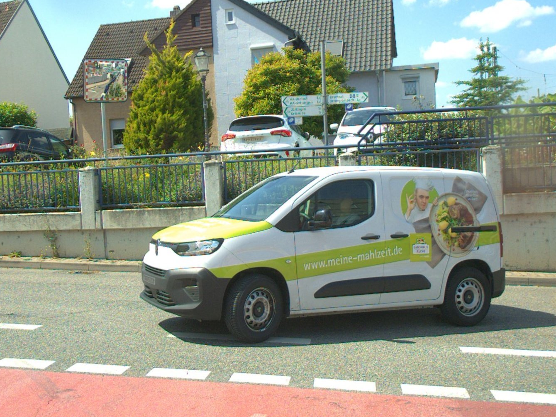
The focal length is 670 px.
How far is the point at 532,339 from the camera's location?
24.2ft

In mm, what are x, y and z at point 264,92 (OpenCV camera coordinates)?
(-531, -4367, 26454)

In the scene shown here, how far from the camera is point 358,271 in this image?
742 centimetres

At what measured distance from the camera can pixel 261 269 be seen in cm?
688

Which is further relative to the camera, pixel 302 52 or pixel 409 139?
pixel 302 52

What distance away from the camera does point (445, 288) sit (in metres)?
7.95

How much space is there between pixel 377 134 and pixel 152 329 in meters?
6.57

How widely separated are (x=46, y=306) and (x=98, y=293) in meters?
1.29

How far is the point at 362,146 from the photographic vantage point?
12638mm

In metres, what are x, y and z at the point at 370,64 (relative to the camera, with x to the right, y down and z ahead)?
(4.34, -6.48, 31.76)

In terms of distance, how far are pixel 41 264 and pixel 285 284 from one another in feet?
24.7

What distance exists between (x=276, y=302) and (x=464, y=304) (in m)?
2.47

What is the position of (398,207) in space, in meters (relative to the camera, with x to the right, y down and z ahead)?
(1.37, -0.01, 7.72)

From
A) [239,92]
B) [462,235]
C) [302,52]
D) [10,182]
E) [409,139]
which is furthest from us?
[239,92]

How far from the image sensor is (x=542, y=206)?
39.9ft

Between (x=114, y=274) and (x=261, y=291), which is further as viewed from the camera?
(x=114, y=274)

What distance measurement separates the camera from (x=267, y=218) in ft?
23.8

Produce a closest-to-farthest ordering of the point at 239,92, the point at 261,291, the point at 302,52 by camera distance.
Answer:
1. the point at 261,291
2. the point at 302,52
3. the point at 239,92

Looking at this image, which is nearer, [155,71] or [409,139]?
[409,139]

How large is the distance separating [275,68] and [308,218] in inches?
790

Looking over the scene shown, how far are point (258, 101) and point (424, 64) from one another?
1027 cm

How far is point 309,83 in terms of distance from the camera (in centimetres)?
2761

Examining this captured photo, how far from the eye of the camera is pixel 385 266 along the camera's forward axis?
7563 mm
